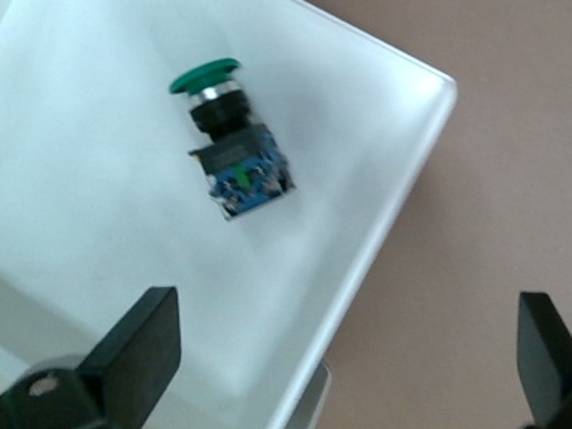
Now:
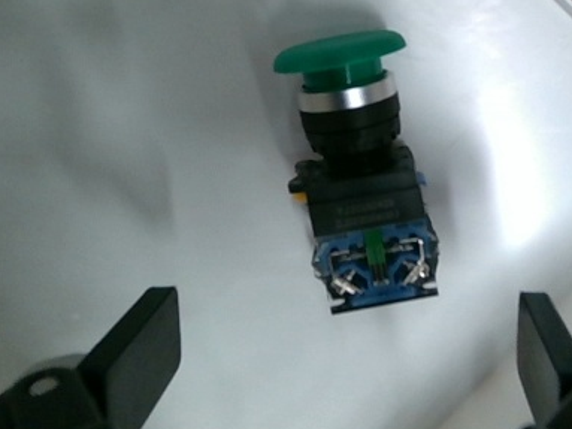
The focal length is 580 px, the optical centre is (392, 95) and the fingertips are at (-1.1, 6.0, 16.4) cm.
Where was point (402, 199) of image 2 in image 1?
[247, 143]
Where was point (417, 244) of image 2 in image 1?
[264, 169]
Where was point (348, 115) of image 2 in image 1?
[209, 104]
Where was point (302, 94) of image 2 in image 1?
[188, 101]
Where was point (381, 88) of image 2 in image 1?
[225, 86]
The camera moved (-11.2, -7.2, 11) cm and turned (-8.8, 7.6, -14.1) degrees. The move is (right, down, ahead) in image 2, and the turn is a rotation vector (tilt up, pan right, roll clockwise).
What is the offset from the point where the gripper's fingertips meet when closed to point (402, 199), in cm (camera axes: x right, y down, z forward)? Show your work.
Same point in image 1: (247, 143)
Lens distortion: small
Corrected for the turn = (247, 143) rotated by (8.8, -7.6, 14.1) degrees = (165, 6)
Disparity in x = 165 - 402 = -237 px
Pixels from centre = 165 - 392 = -227 px
Depth = (focal length * move right - pixels from centre * move ahead) / disparity = (580 * (-11.2) - (-227) * 11) / (-237) = (-6496 - (-2497)) / (-237) = -3999 / (-237) = 16.9 cm
Right of the camera = (x - centre x) * depth / focal length = (402 - 392) * 16.9 / 580 = 0.3 cm
Down from the camera = (y - centre y) * depth / focal length = (199 - 95) * 16.9 / 580 = 3.0 cm
From the fingertips = (right, down, depth) - fingertips = (0.3, 3.0, 16.9) - (-1.1, 6.0, 16.4) = (1.4, -3.0, 0.5) cm
Between the fingers? no
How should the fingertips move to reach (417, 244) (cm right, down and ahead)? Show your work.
Same point in image 1: (264, 169)
Lens distortion: small
Corrected for the turn = (264, 169) rotated by (8.8, -7.6, 14.1) degrees = (178, 37)
Disparity in x = 178 - 417 = -239 px
Pixels from centre = 178 - 392 = -214 px
Depth = (focal length * move right - pixels from centre * move ahead) / disparity = (580 * (-11.2) - (-214) * 11) / (-239) = (-6496 - (-2354)) / (-239) = -4142 / (-239) = 17.3 cm
Right of the camera = (x - centre x) * depth / focal length = (417 - 392) * 17.3 / 580 = 0.7 cm
Down from the camera = (y - centre y) * depth / focal length = (244 - 95) * 17.3 / 580 = 4.4 cm
From the fingertips = (right, down, depth) - fingertips = (0.7, 4.4, 17.3) - (-1.1, 6.0, 16.4) = (1.8, -1.6, 0.9) cm
Between the fingers? maybe
